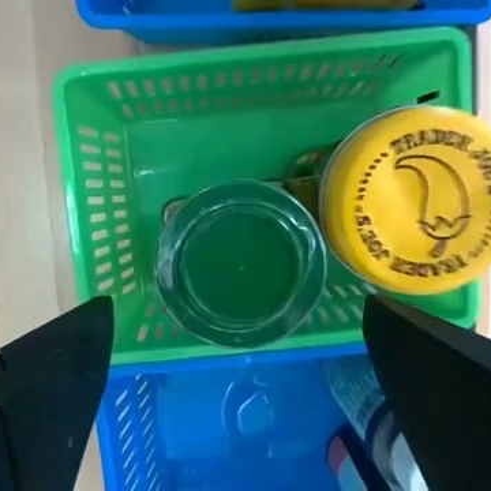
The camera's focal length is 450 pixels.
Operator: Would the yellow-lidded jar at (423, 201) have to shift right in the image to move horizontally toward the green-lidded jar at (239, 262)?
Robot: No.
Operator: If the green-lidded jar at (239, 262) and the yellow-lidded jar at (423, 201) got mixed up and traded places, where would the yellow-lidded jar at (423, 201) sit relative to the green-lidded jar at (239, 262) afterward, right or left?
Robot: Left.
